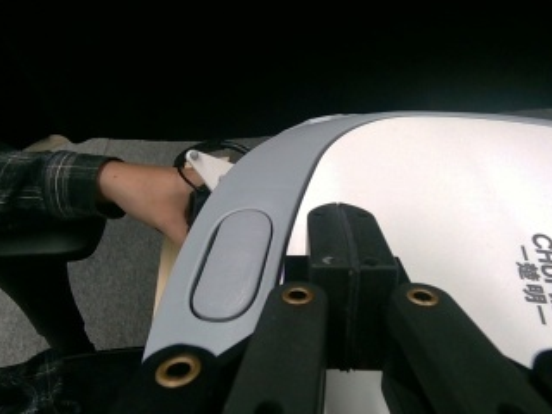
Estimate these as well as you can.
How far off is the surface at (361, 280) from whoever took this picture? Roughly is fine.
Depth: 8 centimeters.
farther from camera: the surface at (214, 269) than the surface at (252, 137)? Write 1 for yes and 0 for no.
0
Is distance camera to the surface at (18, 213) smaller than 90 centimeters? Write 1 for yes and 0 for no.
1
